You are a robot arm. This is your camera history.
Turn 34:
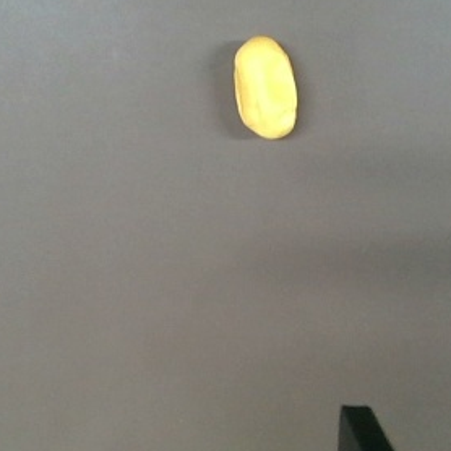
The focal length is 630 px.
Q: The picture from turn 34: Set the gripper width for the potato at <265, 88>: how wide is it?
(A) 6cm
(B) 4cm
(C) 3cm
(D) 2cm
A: A
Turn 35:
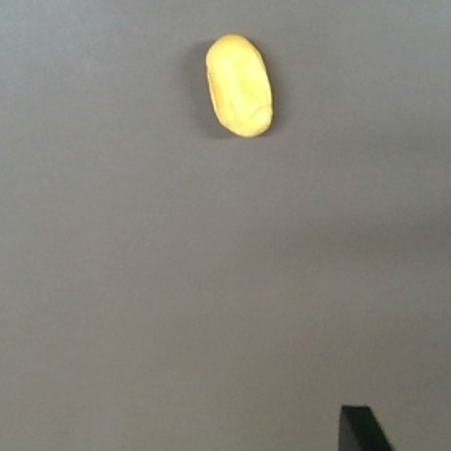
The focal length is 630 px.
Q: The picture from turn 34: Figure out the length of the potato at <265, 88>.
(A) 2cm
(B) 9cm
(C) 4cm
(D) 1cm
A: B
